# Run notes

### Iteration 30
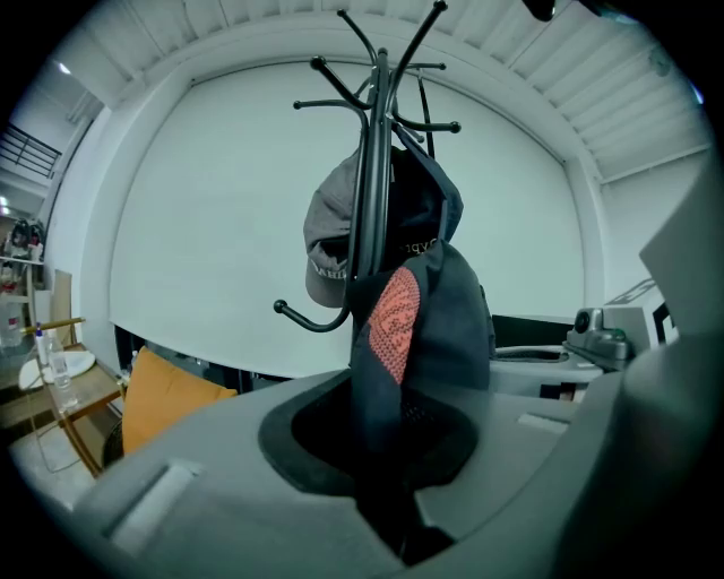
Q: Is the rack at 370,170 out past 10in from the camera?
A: no
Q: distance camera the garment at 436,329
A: approximately 3.9in
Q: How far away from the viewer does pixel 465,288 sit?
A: approximately 4.1in

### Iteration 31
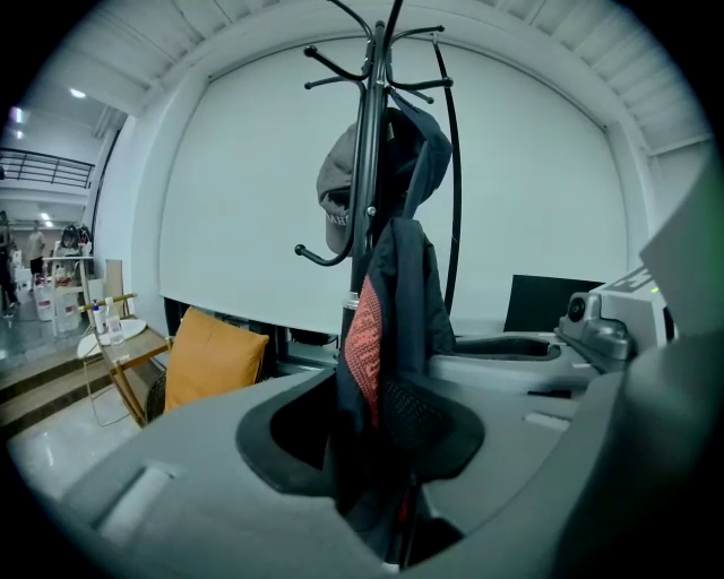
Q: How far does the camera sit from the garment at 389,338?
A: approximately 4.0in
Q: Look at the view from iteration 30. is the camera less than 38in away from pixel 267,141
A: yes
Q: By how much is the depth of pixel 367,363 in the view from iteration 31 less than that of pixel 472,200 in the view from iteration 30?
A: 22.1in
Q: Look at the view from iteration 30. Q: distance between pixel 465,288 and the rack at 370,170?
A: approximately 7.5in
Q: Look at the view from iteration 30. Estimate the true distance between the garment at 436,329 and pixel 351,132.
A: approximately 33.9in
